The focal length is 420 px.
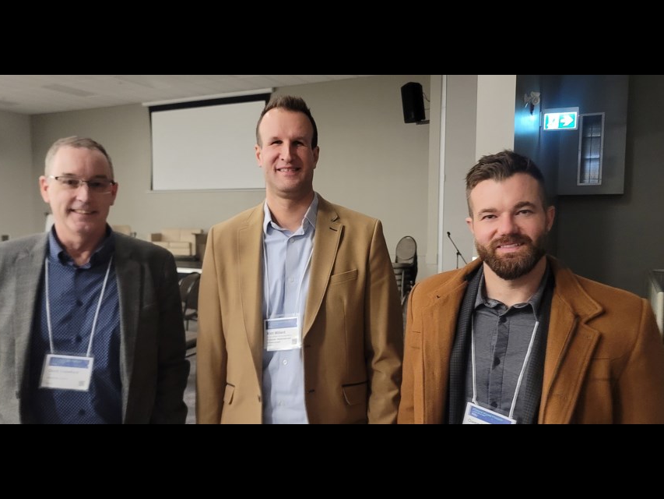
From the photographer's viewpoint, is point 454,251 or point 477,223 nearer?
point 477,223

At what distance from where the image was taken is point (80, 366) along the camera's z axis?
114cm

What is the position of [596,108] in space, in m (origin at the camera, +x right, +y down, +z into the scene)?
(2.24, -1.19, 3.50)

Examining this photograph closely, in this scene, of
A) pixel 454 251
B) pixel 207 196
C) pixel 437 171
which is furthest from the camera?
pixel 207 196

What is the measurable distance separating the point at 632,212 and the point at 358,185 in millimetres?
3871

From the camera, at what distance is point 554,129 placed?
7.15 feet

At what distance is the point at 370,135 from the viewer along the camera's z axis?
22.7 ft

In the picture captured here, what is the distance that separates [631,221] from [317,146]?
4.37 m

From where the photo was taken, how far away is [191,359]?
353cm

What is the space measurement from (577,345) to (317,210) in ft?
2.67

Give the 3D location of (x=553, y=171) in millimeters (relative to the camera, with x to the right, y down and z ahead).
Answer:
(1319, -460, 2465)

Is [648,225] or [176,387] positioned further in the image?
[648,225]

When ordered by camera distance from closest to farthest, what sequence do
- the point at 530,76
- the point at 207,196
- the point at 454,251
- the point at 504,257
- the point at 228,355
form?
the point at 504,257 → the point at 228,355 → the point at 530,76 → the point at 454,251 → the point at 207,196

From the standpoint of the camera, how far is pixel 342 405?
4.27 feet

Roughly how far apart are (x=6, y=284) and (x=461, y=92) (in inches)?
140

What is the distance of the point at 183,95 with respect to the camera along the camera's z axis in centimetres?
767

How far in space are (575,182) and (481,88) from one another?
2.11 m

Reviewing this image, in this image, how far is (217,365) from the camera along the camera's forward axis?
1.33m

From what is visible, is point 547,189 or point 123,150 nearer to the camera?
point 547,189

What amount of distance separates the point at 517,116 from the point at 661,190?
12.5 ft

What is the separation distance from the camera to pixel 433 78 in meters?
5.76

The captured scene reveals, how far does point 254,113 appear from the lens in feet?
23.1

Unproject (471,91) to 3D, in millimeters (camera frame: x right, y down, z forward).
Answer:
(1176, -1330, 3513)
